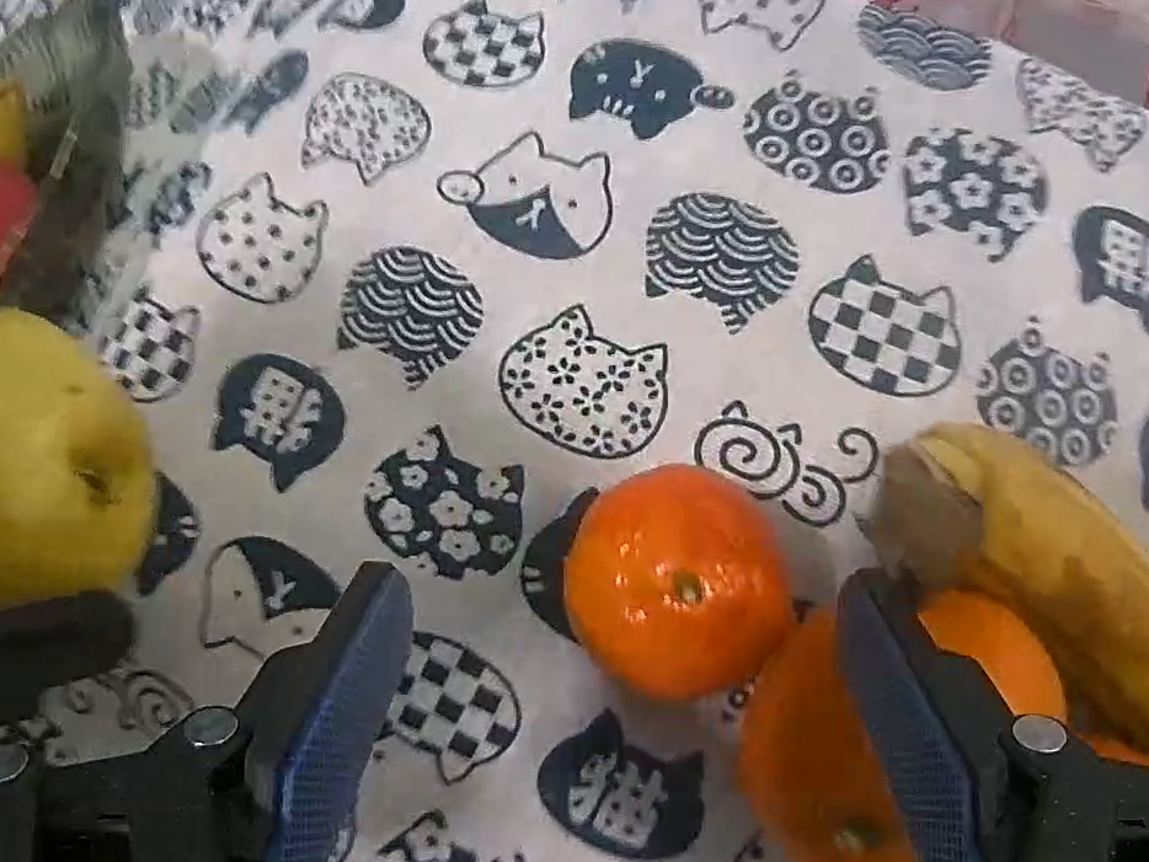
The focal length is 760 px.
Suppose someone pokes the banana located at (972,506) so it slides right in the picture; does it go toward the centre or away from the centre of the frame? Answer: away from the centre
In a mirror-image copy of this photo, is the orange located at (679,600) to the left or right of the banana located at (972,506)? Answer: right
